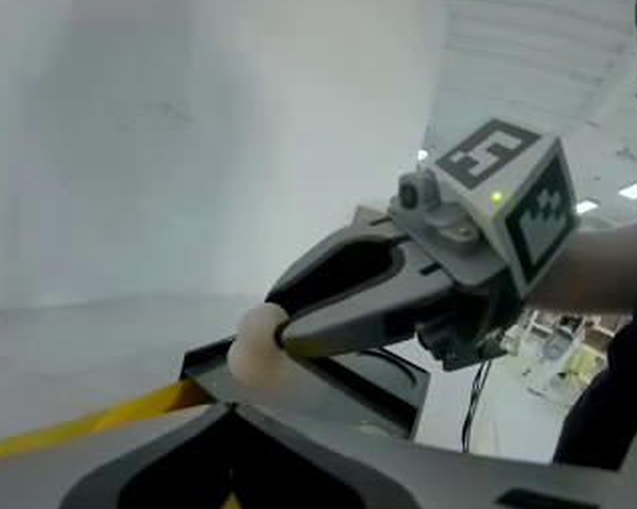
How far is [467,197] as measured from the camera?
166mm

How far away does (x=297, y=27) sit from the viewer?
0.581 meters

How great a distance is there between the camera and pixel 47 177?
0.264 meters

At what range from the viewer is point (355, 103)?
0.943 metres

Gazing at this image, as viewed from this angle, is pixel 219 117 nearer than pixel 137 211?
No

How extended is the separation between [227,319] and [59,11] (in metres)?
0.526

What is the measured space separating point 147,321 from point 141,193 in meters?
0.199

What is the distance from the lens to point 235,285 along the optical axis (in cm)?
70.2

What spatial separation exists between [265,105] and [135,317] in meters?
0.478

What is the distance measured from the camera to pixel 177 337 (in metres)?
0.390

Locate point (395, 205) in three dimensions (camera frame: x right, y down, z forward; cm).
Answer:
(5.6, -3.5, 22.4)

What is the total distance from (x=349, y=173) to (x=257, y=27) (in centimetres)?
64.0

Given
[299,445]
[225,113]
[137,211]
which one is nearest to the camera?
[299,445]

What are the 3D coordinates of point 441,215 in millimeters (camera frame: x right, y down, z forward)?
(76, -24, 190)

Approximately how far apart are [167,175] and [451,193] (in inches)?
16.08

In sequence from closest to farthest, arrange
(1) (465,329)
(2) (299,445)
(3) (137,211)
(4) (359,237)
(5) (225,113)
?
(2) (299,445) → (1) (465,329) → (4) (359,237) → (3) (137,211) → (5) (225,113)

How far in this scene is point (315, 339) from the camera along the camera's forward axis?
163 millimetres

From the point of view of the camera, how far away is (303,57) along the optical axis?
635 mm

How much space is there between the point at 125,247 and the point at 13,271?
172 mm

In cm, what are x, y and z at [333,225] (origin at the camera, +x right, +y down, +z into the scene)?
(5.5, -10.4, 110.9)

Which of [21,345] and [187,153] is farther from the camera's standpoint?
[187,153]

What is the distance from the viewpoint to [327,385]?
12.92 inches

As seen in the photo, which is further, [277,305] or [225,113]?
[225,113]
